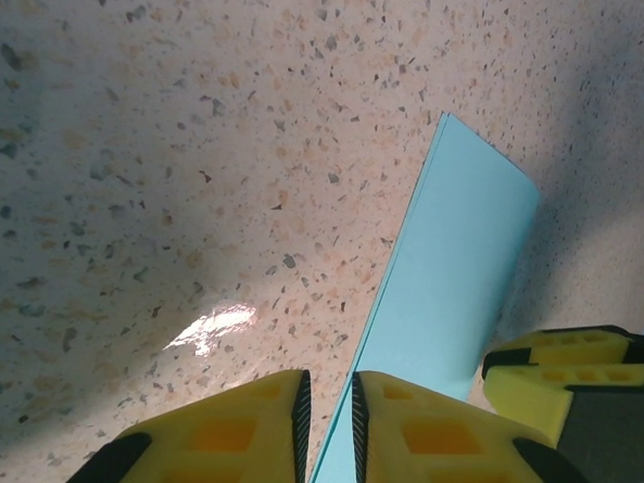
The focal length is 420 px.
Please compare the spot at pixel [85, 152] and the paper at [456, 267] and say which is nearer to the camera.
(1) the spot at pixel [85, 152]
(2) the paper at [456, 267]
(1)
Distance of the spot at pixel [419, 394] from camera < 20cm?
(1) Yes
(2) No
(1)
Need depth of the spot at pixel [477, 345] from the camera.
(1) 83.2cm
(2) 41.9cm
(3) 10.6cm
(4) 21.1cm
(4)
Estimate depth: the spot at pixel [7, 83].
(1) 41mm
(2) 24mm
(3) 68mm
(3)
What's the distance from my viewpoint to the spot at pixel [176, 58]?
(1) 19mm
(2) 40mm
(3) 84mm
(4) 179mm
(3)
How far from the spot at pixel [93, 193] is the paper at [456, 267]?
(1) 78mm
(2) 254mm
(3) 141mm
(3)
